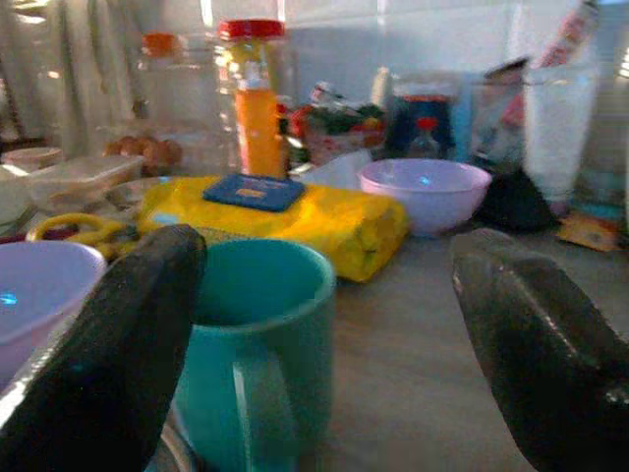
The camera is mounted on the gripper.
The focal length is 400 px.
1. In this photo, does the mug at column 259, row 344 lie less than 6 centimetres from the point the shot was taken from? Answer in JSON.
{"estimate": false}
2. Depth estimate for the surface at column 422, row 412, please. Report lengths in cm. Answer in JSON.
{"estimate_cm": 20.7}
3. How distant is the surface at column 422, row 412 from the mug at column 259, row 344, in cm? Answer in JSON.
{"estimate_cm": 11.5}
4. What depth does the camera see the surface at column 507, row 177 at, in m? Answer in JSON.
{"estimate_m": 0.435}
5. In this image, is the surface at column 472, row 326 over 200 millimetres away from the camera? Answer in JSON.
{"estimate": false}
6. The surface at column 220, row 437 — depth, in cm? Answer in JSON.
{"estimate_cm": 15.4}
